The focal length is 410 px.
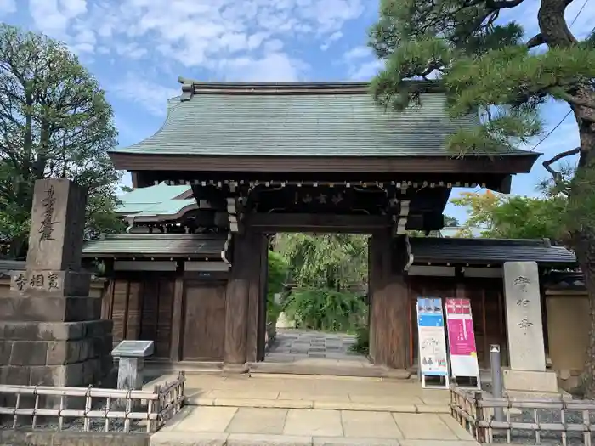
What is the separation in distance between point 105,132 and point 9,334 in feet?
21.8

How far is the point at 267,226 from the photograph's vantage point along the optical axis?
7988mm

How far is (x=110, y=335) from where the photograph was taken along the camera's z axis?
6.49 m

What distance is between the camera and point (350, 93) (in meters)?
9.95

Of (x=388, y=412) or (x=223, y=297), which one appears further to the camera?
(x=223, y=297)

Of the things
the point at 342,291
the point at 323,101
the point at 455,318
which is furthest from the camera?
the point at 342,291

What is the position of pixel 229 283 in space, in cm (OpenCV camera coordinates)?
(-133, 118, 803)

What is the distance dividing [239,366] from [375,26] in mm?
6635

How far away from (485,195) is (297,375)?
19.2 metres

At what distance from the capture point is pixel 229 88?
33.3ft

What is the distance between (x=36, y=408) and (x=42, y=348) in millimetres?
874

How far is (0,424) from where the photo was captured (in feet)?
15.6

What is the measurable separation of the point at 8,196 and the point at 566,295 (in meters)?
12.3

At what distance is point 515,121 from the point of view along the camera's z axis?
5.29 meters

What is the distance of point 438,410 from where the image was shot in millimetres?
5668

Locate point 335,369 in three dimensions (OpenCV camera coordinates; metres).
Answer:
(0.70, 2.74, 7.62)

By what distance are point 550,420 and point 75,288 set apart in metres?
6.64

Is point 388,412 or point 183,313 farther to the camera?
point 183,313

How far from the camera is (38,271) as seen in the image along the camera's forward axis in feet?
18.4

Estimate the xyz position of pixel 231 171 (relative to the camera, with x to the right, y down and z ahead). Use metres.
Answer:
(-1.08, -0.85, 6.73)

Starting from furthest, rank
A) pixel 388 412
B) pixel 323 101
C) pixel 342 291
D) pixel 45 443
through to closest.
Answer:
pixel 342 291
pixel 323 101
pixel 388 412
pixel 45 443

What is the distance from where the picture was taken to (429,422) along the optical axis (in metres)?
5.23

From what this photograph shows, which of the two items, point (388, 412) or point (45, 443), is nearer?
point (45, 443)
